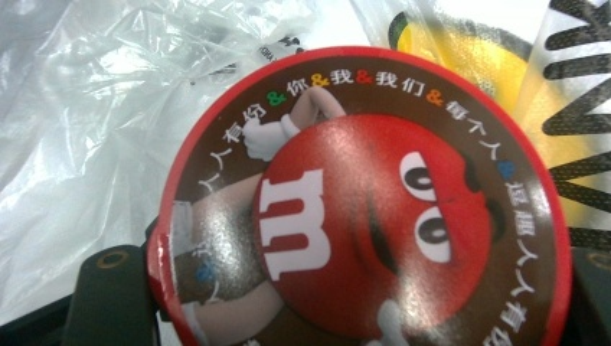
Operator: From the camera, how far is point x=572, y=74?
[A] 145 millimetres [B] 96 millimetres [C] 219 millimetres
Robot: B
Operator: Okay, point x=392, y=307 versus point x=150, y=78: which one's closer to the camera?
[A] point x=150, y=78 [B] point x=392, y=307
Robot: B
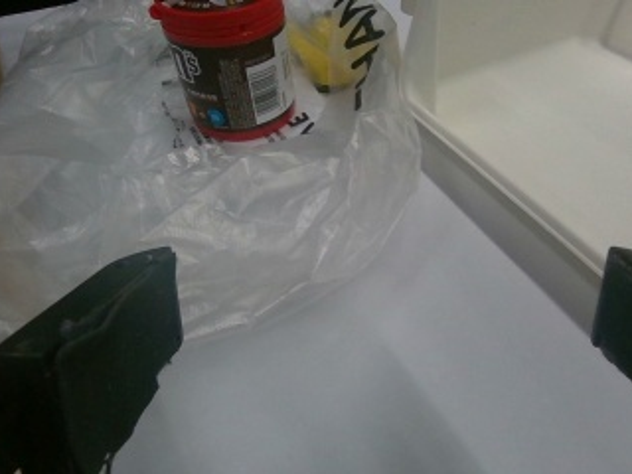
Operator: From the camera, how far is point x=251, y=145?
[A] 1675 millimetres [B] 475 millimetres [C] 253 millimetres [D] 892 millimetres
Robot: C
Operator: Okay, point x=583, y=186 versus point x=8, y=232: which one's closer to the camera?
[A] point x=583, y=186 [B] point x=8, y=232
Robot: B
